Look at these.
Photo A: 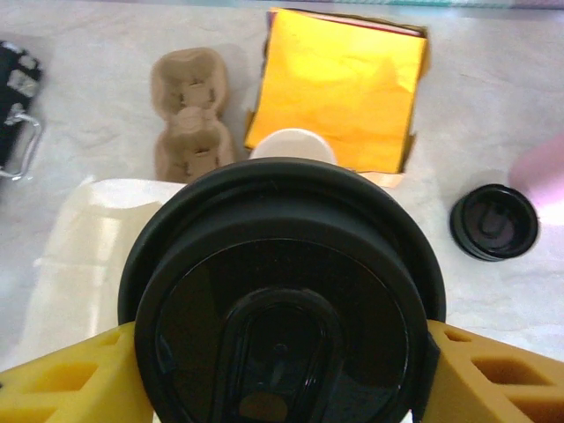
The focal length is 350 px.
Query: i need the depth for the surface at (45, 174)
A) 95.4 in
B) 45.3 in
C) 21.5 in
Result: C
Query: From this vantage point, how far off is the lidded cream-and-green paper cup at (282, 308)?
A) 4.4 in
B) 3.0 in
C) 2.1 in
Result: B
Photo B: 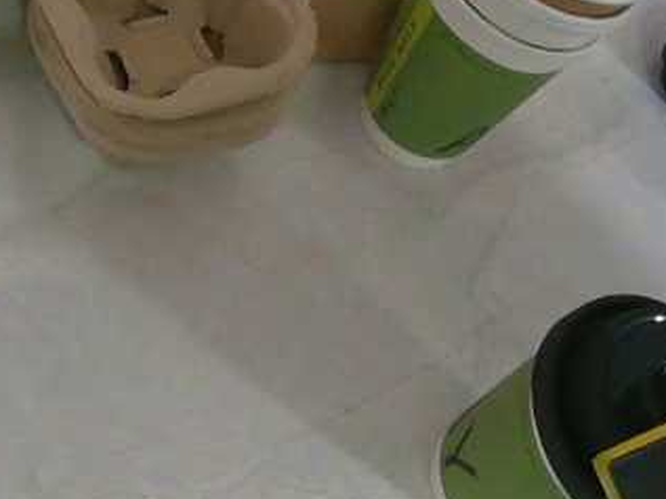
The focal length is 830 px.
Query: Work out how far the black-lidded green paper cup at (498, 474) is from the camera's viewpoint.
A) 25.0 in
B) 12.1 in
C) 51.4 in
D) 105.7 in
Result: B
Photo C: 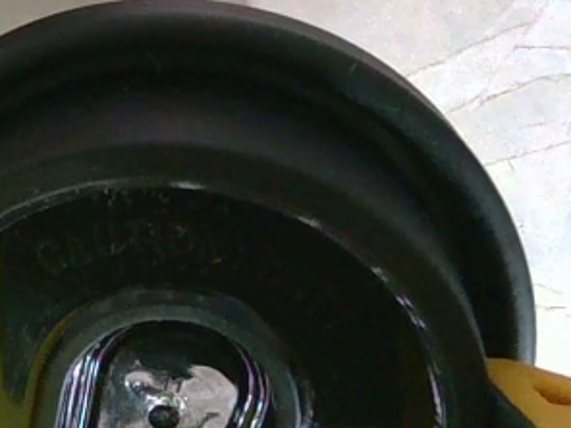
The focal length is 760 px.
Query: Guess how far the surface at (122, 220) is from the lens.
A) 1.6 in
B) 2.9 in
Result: B
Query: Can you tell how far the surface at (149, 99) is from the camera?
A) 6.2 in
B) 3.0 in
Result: B
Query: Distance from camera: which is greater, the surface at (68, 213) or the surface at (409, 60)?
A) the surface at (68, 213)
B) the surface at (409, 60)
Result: B
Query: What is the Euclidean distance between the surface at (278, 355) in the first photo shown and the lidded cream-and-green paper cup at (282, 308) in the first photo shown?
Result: 0.5 in.
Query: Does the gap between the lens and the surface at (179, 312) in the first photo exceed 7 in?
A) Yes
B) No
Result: B
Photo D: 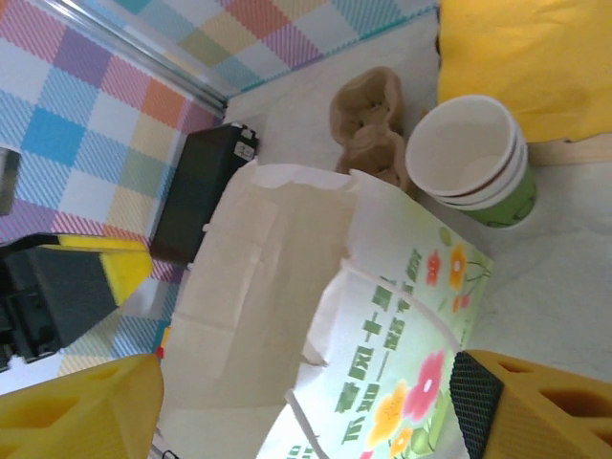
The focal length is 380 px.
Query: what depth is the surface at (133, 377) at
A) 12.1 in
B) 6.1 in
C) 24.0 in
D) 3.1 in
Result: D
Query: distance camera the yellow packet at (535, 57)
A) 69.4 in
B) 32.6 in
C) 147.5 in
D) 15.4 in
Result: D
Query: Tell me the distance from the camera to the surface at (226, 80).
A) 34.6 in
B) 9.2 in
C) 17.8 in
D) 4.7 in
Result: A
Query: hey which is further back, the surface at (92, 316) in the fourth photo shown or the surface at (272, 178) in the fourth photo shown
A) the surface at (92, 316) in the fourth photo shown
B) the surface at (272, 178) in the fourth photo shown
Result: B
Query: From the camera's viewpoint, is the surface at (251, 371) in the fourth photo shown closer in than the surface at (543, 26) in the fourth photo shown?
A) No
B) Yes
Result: B
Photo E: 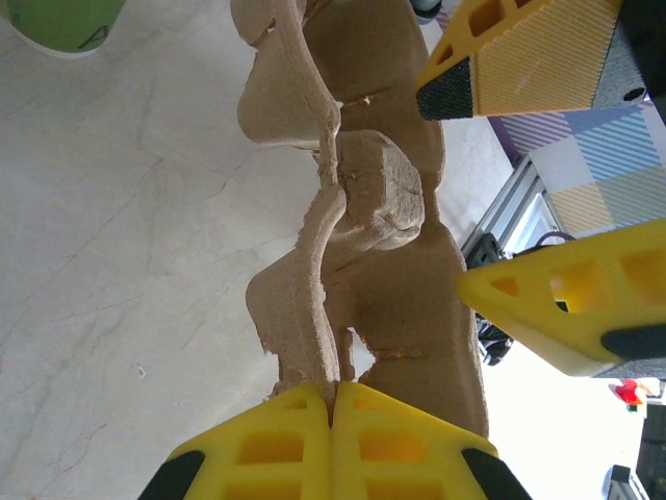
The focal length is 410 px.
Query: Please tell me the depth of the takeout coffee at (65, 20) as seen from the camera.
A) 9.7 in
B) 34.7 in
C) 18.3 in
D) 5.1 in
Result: A
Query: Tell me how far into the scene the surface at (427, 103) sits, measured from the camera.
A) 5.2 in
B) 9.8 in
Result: A
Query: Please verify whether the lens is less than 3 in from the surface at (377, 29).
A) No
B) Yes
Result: A
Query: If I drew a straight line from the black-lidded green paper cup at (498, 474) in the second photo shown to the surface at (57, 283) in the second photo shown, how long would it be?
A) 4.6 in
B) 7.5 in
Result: B
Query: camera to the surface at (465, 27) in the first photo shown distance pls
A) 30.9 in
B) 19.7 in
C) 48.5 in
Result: B
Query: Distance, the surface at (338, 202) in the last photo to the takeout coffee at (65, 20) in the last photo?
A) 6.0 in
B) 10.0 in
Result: B
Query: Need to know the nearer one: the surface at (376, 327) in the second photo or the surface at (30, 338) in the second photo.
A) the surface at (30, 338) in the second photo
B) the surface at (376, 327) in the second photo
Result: A
